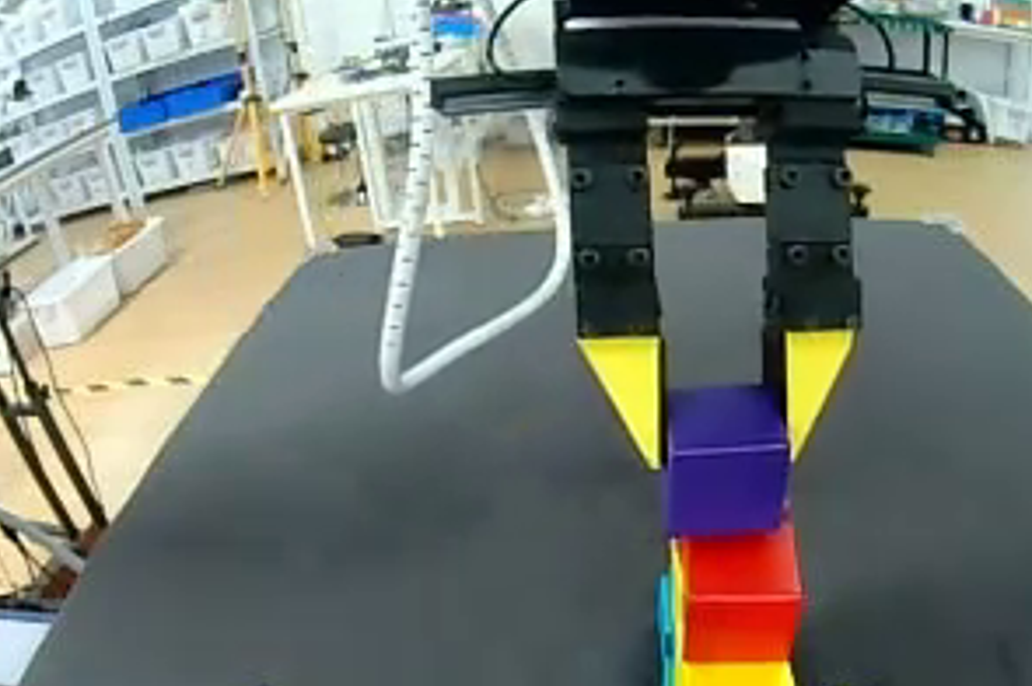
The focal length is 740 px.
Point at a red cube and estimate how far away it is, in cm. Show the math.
Position in the image: (739, 586)
Edge pixels: (679, 600), (797, 590)
Apparent span = √((797 - 679)² + (600 - 590)²) = 118 px
Physical span ≈ 3.1 cm
Depth = focal length · physical span / apparent span = 740 · 3.1 / 118 = 19.4 cm
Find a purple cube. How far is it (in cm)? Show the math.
Position in the image: (722, 435)
Edge pixels: (725, 390), (725, 533)
Apparent span = 533 - 390 = 143 px
Physical span ≈ 3.8 cm
Depth = focal length · physical span / apparent span = 740 · 3.8 / 143 = 19.7 cm
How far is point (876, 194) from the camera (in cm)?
296.7
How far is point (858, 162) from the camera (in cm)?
333.8
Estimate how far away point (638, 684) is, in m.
0.301
